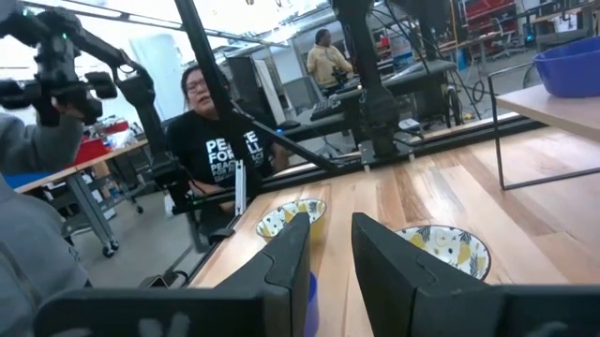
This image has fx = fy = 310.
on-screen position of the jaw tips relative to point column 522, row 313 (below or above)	above
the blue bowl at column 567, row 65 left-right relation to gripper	right
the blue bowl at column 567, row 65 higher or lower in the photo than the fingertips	higher
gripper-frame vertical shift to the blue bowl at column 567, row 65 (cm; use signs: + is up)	4.8
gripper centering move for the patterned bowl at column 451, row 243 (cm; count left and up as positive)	-15.2, -13.4
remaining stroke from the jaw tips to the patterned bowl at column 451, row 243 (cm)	18.3
